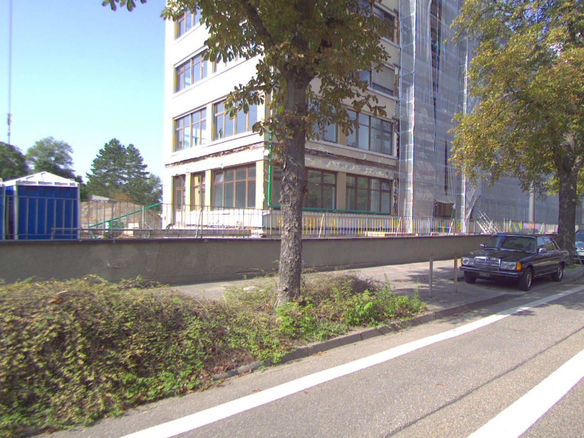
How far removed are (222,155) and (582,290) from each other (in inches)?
790

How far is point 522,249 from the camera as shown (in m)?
10.4

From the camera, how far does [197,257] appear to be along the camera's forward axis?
30.8 ft

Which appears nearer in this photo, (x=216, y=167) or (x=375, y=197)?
(x=216, y=167)

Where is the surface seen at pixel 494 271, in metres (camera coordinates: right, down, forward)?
(5.22, 1.31, 10.00)

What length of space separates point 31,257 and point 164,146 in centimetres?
2552

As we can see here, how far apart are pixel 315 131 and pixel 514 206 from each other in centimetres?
4039

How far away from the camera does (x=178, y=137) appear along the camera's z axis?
32018 millimetres

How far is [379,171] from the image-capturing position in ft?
91.6

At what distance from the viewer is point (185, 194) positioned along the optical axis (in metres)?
28.8

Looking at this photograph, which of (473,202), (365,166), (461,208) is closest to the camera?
(365,166)

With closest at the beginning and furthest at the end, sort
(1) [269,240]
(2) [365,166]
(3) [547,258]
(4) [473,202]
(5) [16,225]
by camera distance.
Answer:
(5) [16,225] → (3) [547,258] → (1) [269,240] → (2) [365,166] → (4) [473,202]

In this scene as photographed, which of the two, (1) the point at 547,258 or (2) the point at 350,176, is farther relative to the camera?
(2) the point at 350,176

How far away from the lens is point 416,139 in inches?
1107

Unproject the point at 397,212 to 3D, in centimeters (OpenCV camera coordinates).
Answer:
(796, -46, 2968)

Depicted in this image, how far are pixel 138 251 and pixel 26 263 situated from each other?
1.88 m

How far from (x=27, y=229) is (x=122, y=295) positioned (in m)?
2.46

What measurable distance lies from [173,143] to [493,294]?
26747 mm

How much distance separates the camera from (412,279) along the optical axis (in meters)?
10.6

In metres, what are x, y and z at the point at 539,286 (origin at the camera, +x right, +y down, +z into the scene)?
(6.66, 1.75, 10.39)

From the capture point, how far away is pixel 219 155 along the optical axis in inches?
1013

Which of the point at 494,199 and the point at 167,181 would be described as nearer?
the point at 167,181

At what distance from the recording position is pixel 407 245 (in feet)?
48.1
